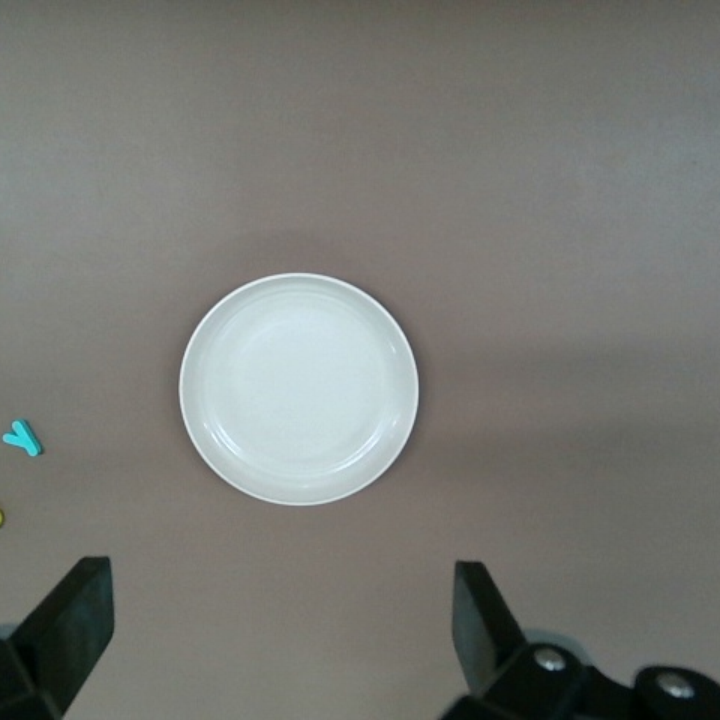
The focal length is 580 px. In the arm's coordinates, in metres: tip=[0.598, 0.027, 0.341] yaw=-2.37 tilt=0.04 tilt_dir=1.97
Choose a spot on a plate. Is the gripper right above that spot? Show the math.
Plate: at (300, 381)
Spot straight below the gripper: (315, 371)
Offset right in the picture: about -0.013 m
Offset up in the picture: about -0.009 m
Picture right, in the arm's axes = (cos(yaw), sin(yaw)) = (cos(-2.37), sin(-2.37)) = (-0.717, -0.697)
Picture up, in the arm's axes = (-sin(yaw), cos(yaw)) = (0.697, -0.717)
Move = offset right * picture right + offset up * picture up = -0.013 * (-0.717, -0.697) + (-0.009) * (0.697, -0.717) = (0.003, 0.016) m
Goal = tip + move = (0.598, 0.027) + (0.003, 0.016) = (0.601, 0.043) m
Distance to move = sqrt(0.003^2 + 0.016^2) = 0.016 m
Lined up (within 0.02 m)? 0.016 < 0.02, so yes
